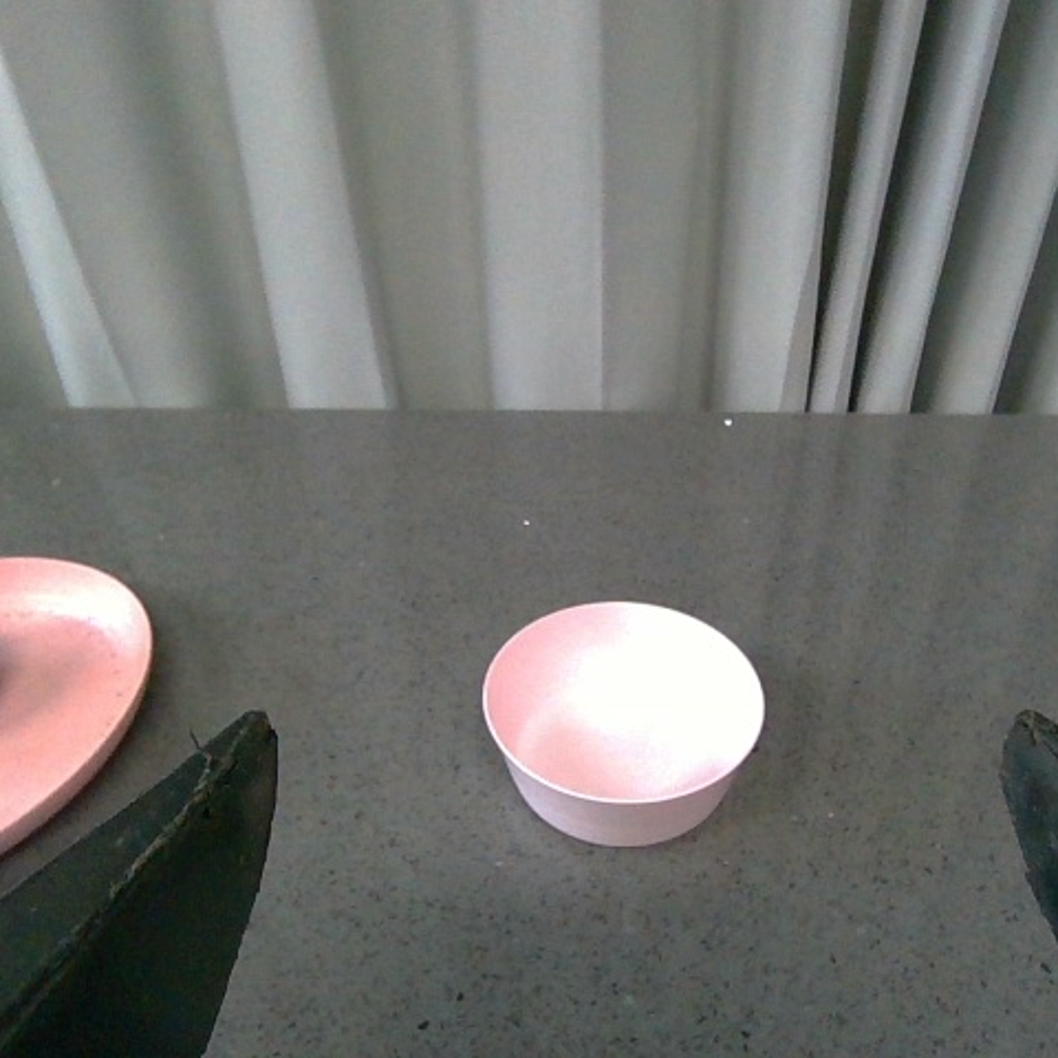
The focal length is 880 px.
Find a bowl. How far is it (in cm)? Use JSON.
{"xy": [622, 706], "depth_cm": 43.1}
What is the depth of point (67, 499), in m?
0.599
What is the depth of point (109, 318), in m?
0.669
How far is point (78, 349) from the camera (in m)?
0.697
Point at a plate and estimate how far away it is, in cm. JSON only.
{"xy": [65, 629], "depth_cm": 47.5}
